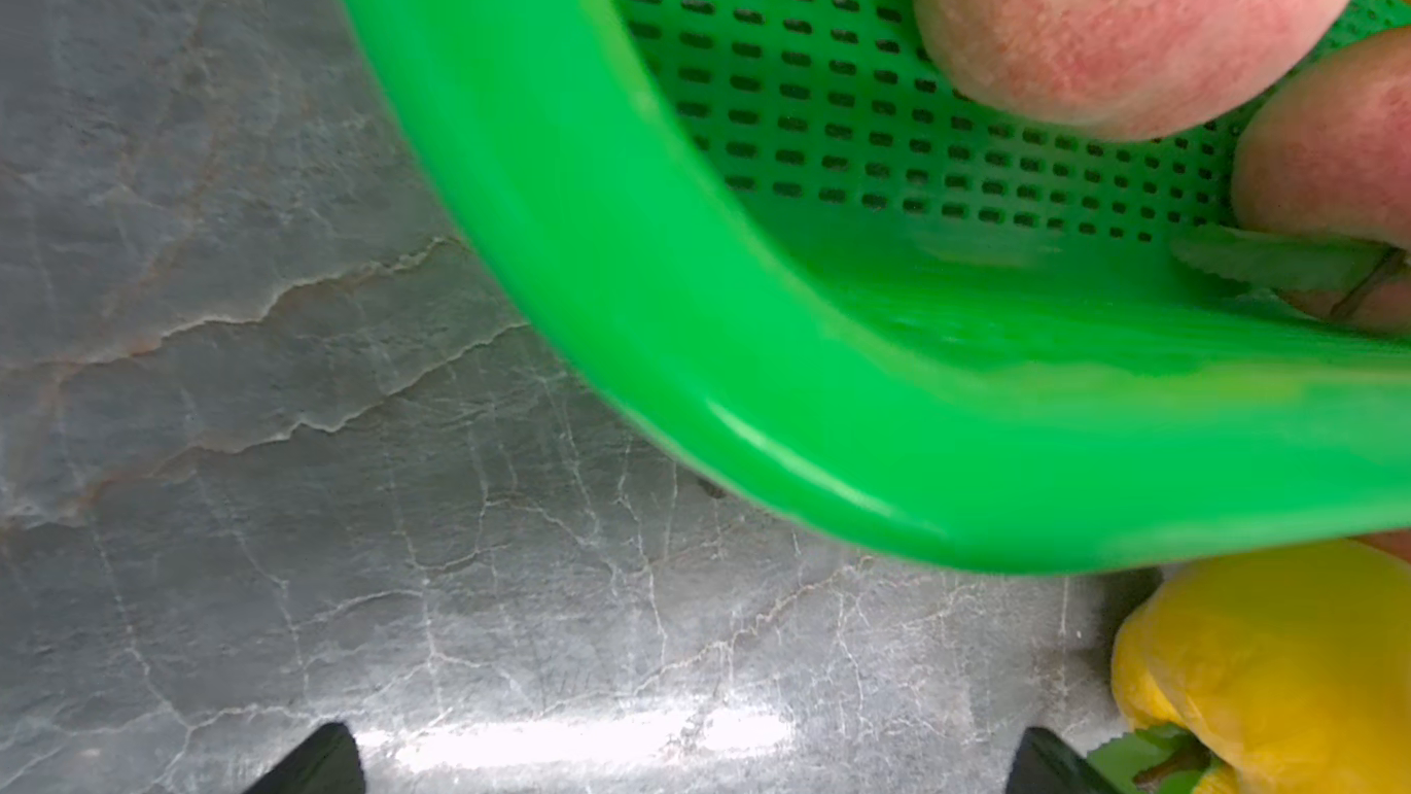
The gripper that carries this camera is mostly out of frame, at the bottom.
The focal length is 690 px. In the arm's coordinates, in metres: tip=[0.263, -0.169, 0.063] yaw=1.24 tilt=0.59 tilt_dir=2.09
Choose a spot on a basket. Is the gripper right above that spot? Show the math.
Basket: at (819, 300)
Going straight down, the gripper lands at: (572, 626)
Error right in the image ≈ -0.005 m (measured in the arm's xy plane; from this camera angle, the point appears right of the landing spot)
Error up in the image ≈ 0.058 m
Image right, in the arm's axes = (cos(yaw), sin(yaw)) = (cos(1.24), sin(1.24)) = (0.325, 0.946)
Image up, in the arm's axes = (-sin(yaw), cos(yaw)) = (-0.946, 0.325)
Move = error right * image right + error up * image up = -0.005 * (0.325, 0.946) + 0.058 * (-0.946, 0.325) = (-0.056, 0.014) m
Target = tip + move = (0.263, -0.169) + (-0.056, 0.014) = (0.207, -0.155) m
Distance to move = sqrt((-0.056)^2 + 0.014^2) = 0.058 m
Lined up (within 0.02 m)? 0.058 >= 0.02, so no
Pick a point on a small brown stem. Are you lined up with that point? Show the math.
Small brown stem: at (1190, 759)
Going straight down, the gripper lands at: (572, 626)
Error right in the image ≈ 0.147 m
Error up in the image ≈ -0.043 m
Image right, in the arm's axes = (cos(yaw), sin(yaw)) = (cos(1.24), sin(1.24)) = (0.325, 0.946)
Image up, in the arm's axes = (-sin(yaw), cos(yaw)) = (-0.946, 0.325)
Move = error right * image right + error up * image up = 0.147 * (0.325, 0.946) + (-0.043) * (-0.946, 0.325) = (0.088, 0.125) m
Target = tip + move = (0.263, -0.169) + (0.088, 0.125) = (0.351, -0.044) m
Distance to move = sqrt(0.088^2 + 0.125^2) = 0.153 m
Lined up (within 0.02 m)? 0.153 >= 0.02, so no
